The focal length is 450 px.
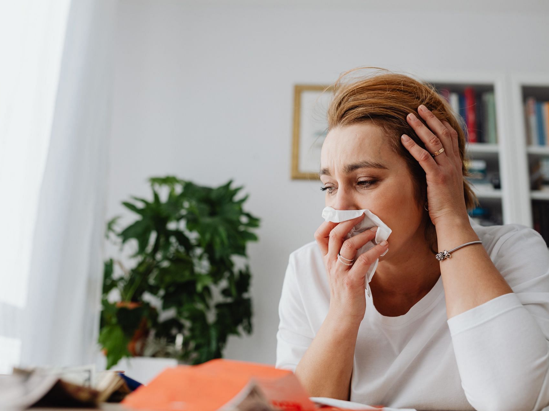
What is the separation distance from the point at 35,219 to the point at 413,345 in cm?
130

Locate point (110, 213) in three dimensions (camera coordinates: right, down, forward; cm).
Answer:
(-99, 5, 269)

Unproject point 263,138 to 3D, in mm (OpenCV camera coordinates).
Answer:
(-66, -417, 2767)

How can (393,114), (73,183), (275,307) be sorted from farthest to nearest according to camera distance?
(275,307) > (73,183) > (393,114)

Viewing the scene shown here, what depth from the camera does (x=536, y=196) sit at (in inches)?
93.9

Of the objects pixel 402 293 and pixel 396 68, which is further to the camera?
pixel 396 68

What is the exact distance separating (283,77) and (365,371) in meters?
2.21

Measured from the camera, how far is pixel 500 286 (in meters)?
0.80

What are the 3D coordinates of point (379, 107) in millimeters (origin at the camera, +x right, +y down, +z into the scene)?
(250, -234, 1074)

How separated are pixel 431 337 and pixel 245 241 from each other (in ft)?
4.46

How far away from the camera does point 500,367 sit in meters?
0.73

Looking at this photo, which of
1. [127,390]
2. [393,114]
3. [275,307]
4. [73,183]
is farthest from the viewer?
[275,307]

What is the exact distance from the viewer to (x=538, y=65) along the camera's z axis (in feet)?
9.17

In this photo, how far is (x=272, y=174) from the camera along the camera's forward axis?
2.71 meters

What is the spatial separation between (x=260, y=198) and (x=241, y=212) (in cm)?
42

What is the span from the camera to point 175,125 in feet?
9.21

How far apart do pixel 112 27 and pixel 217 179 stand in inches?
39.5

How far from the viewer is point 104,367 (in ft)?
8.10

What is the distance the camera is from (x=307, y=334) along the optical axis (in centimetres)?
110

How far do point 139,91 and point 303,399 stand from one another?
108 inches

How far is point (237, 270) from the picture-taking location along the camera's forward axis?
2.53m

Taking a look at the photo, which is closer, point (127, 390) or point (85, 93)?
point (127, 390)

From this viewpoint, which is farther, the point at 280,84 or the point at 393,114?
the point at 280,84
